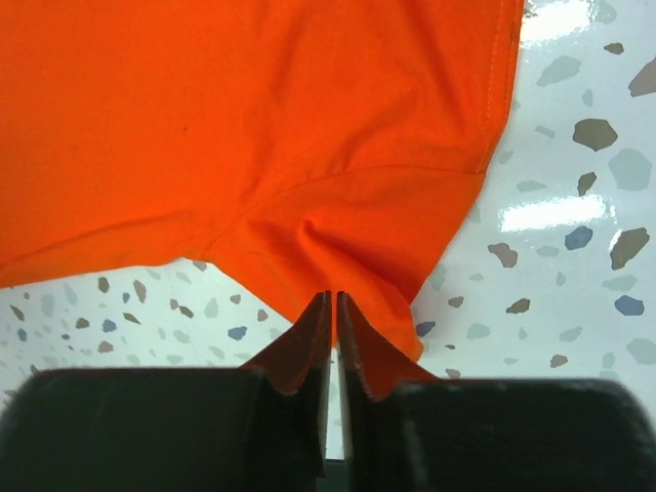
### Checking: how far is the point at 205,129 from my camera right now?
roughly 27.5 cm

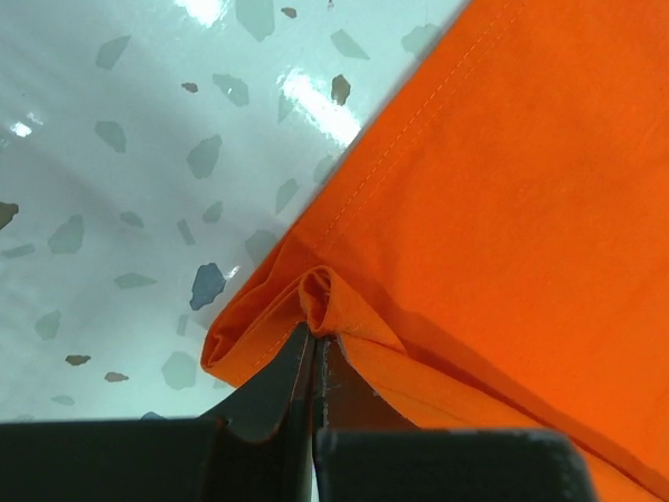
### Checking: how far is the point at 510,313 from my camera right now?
roughly 21.5 cm

